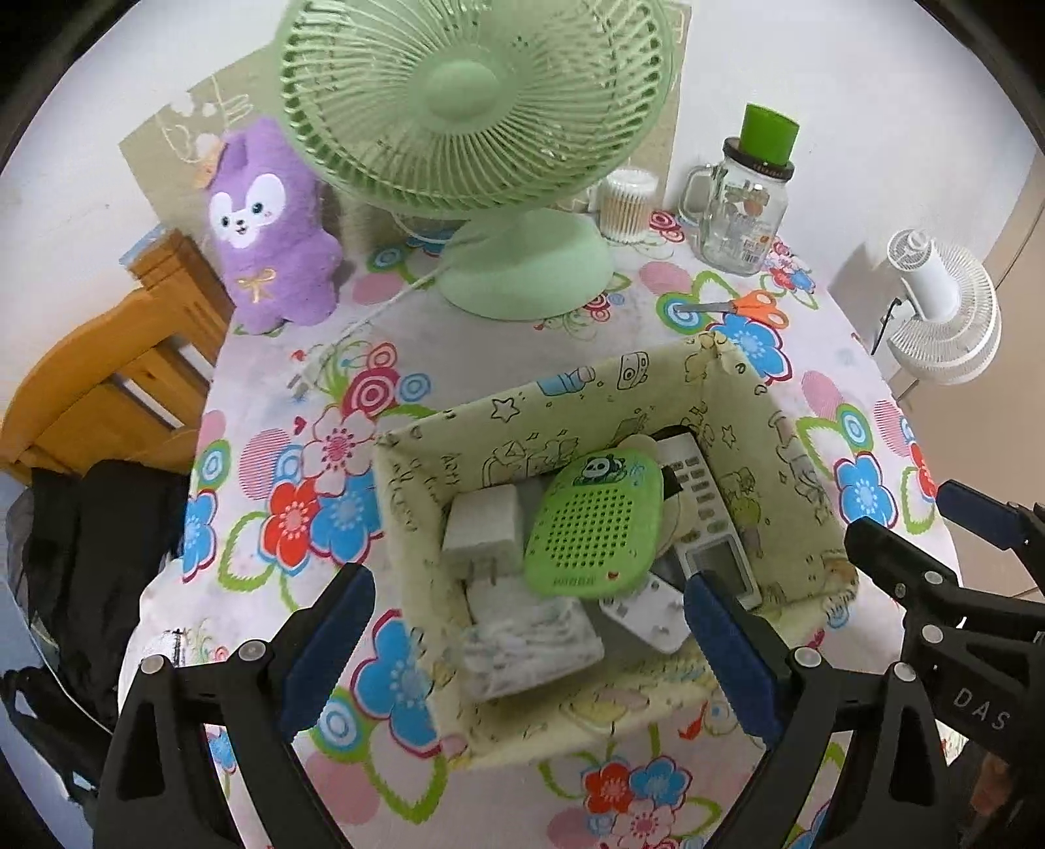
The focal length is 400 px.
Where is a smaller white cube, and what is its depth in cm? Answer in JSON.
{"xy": [484, 526], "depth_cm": 21.0}
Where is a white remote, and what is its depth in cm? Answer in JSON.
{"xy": [712, 546], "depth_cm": 21.4}
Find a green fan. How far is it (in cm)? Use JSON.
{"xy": [462, 145], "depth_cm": 15.7}
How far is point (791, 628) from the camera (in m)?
0.13
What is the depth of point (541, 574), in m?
0.19
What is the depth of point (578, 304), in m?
0.33
